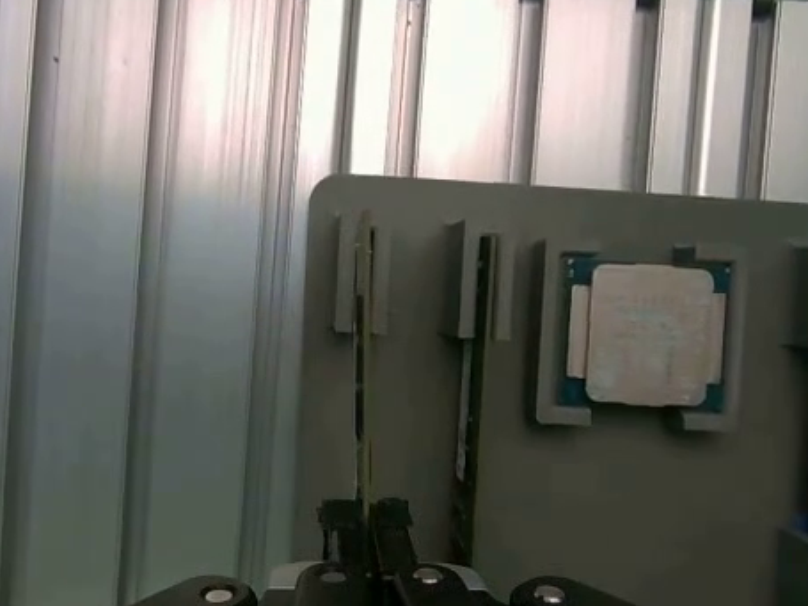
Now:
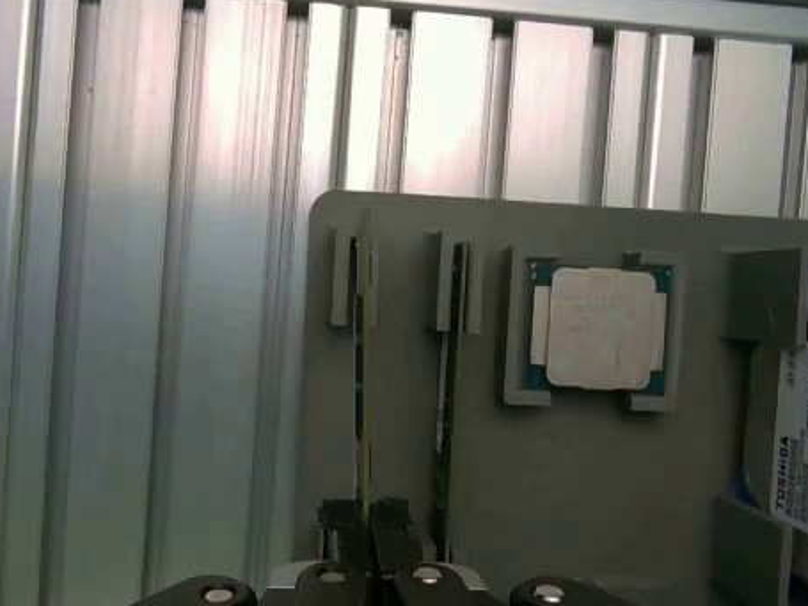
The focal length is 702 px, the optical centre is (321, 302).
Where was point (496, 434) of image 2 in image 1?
[525, 457]
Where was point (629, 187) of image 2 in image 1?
[677, 171]
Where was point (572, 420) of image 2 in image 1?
[614, 440]
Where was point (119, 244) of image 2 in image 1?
[89, 236]
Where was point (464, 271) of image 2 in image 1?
[492, 267]
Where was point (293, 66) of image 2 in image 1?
[291, 31]
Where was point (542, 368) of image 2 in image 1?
[580, 381]
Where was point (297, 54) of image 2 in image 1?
[295, 17]
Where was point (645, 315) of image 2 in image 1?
[701, 319]
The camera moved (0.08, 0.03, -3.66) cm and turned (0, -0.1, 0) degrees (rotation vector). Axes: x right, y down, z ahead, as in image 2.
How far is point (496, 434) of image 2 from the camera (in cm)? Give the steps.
Match in image 1: (525, 457)
Lens distortion: small
Without the rotation = (525, 457) rotated by (0, 0.1, 0) degrees = (526, 457)
Disparity in x = 526 - 496 = 30 px
Pixels from centre = 526 - 321 = 205 px
Depth = (focal length × move right - pixels from centre × move ahead) / disparity = (702 × 0.08 - 205 × (-3.66)) / 30 = (56.16 - (-750.3)) / 30 = 806.46 / 30 = 26.9 cm
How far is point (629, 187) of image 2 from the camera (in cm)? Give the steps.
Match in image 1: (677, 171)
Lens distortion: small
Without the rotation = (677, 171) rotated by (0, 0.1, 0) degrees = (679, 171)
Disparity in x = 679 - 629 = 50 px
Pixels from centre = 679 - 321 = 358 px
Depth = (focal length × move right - pixels from centre × move ahead) / disparity = (702 × 0.08 - 358 × (-3.66)) / 50 = (56.16 - (-1310.28)) / 50 = 1366.44 / 50 = 27.3 cm
